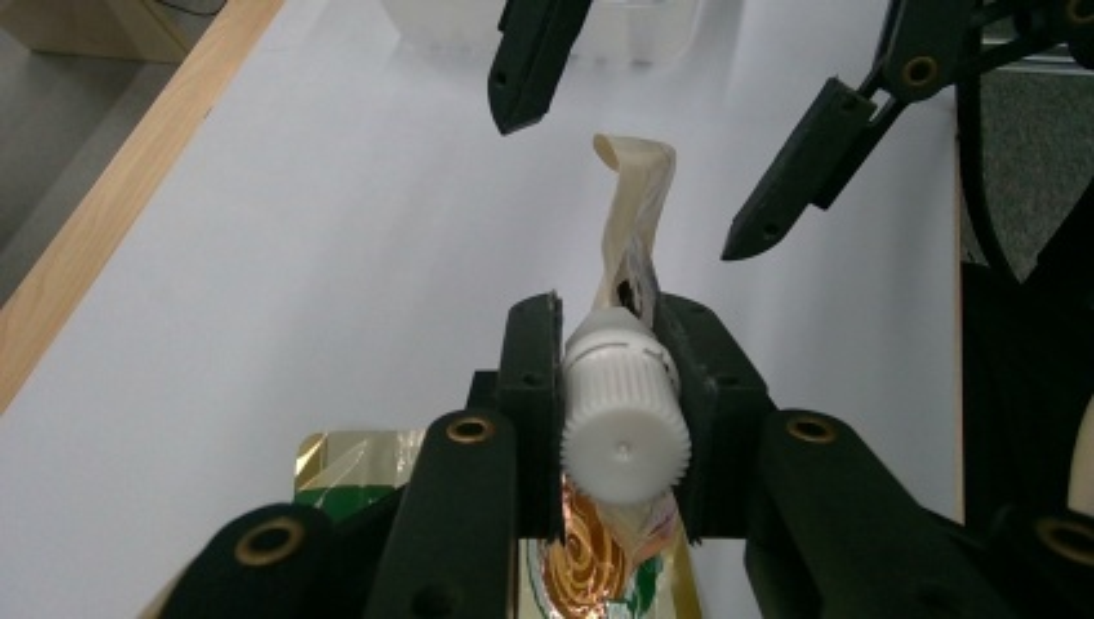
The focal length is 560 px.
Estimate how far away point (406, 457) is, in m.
0.277
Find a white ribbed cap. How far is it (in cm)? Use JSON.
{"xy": [625, 434], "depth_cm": 8.2}
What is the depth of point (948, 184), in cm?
29.6
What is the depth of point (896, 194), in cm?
29.8
